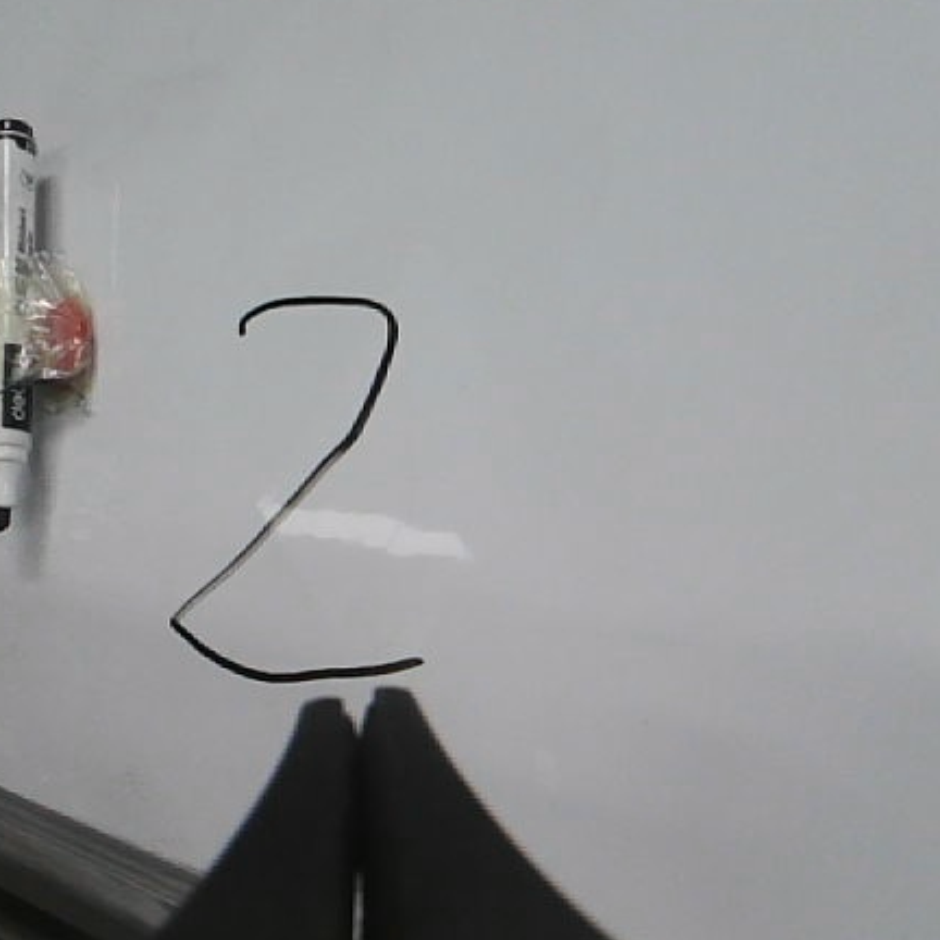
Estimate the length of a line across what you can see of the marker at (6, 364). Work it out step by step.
Actual size ≈ 13.6 cm
Endpoints: (4, 527), (10, 120)
Size in pixels = sqrt((10 - 4)^2 + (527 - 120)^2) = 407 px
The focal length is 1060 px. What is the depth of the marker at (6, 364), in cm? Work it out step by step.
Distance = focal length * actual size / size in pixels = 1060 * 13.6 / 407 = 35.4 cm
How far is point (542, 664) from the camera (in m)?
0.253
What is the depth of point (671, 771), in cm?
23.4
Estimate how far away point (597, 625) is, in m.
0.247
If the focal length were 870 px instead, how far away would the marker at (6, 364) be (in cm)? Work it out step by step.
Distance = focal length * actual size / size in pixels = 870 * 13.6 / 407 = 29.1 cm
